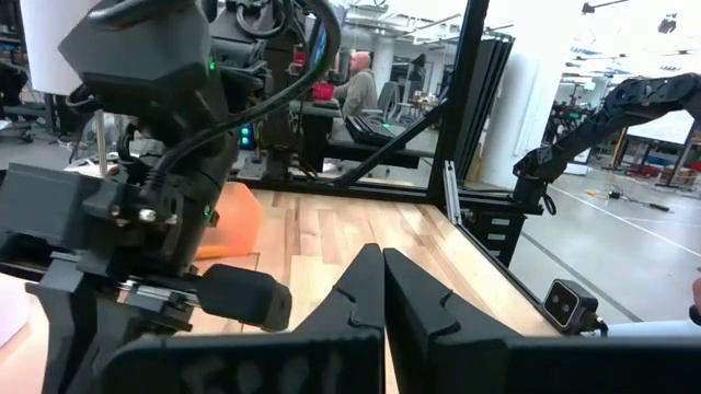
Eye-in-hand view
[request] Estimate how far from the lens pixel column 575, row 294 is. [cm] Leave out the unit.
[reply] 47.2
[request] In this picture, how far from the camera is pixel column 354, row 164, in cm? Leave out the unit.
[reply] 93.1
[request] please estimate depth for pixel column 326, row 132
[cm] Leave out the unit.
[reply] 91.7
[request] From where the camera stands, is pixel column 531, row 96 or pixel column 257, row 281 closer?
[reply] pixel column 257, row 281
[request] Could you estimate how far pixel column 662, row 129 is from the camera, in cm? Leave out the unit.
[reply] 386.3
